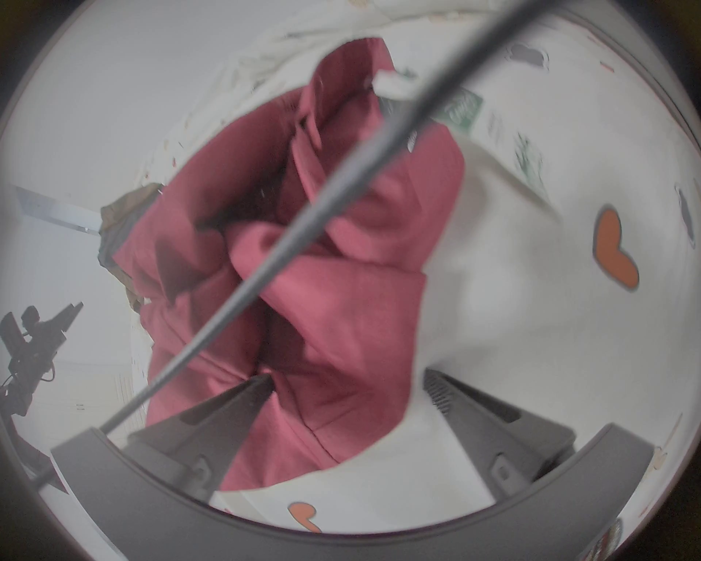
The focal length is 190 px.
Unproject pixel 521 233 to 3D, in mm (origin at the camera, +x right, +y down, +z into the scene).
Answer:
(80, -22, 68)

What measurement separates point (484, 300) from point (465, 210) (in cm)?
4.4

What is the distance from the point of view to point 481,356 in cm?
7.3

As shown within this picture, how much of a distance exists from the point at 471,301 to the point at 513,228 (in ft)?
0.139

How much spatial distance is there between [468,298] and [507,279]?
2.0cm

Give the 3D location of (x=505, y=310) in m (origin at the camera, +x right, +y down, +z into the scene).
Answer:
(0.069, 0.013, 0.069)

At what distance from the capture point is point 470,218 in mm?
80

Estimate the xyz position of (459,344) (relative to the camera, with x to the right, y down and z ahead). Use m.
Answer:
(0.050, 0.029, 0.076)

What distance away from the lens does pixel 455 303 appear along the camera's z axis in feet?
0.260

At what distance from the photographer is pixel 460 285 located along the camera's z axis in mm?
79

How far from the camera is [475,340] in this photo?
2.88 inches

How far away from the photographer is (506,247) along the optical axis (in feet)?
0.233

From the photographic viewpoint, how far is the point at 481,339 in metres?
0.072

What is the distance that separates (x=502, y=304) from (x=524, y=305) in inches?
0.42

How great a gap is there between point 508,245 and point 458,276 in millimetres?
28

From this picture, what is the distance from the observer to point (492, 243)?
7.4 cm

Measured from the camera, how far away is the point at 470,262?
0.078m
